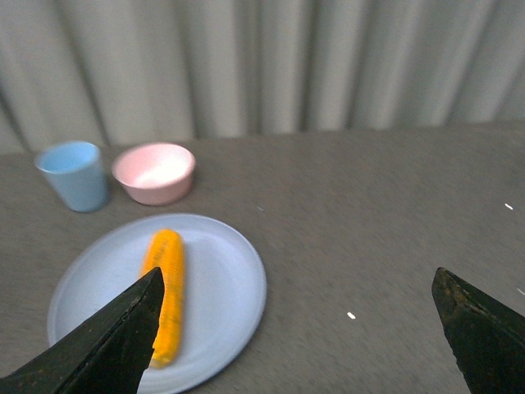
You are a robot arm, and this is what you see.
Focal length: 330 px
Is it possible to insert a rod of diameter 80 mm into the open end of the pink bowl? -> Yes
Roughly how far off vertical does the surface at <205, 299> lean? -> 88°
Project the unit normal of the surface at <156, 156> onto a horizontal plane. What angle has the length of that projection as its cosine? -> 29°
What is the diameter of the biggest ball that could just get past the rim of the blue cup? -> 72 mm
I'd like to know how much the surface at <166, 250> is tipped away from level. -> 15°
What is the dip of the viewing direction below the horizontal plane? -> 39°
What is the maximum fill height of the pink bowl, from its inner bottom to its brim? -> 43 mm
